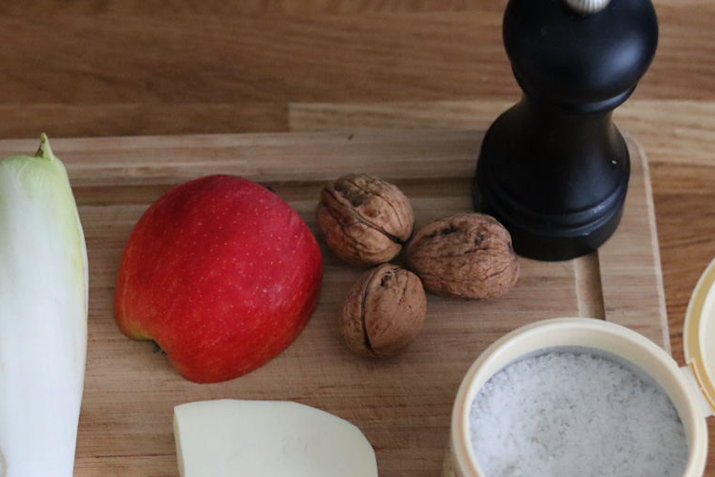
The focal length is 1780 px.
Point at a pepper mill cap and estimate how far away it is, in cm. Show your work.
Location: (580, 34)
Endpoints: (509, 2), (648, 67)
Apparent size = √((648 - 509)² + (67 - 2)²) = 153 px
Physical size ≈ 4.7 cm
Distance = focal length × physical size / apparent size = 1780 × 4.7 / 153 = 54.7 cm
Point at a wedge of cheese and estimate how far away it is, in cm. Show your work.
Location: (269, 456)
Endpoints: (178, 447), (376, 465)
Apparent size = √((376 - 178)² + (465 - 447)²) = 199 px
Physical size ≈ 6.4 cm
Distance = focal length × physical size / apparent size = 1780 × 6.4 / 199 = 57.2 cm
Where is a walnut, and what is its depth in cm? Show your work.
Location: (464, 256)
Endpoints: (405, 250), (517, 264)
Apparent size = √((517 - 405)² + (264 - 250)²) = 113 px
Physical size ≈ 3.7 cm
Distance = focal length × physical size / apparent size = 1780 × 3.7 / 113 = 58.3 cm
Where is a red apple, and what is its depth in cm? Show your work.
Location: (219, 278)
Endpoints: (128, 335), (302, 222)
Apparent size = √((302 - 128)² + (335 - 222)²) = 207 px
Physical size ≈ 6.9 cm
Distance = focal length × physical size / apparent size = 1780 × 6.9 / 207 = 59.3 cm
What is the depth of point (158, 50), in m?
0.691
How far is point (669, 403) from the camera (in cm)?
53.7
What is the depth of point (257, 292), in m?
0.583
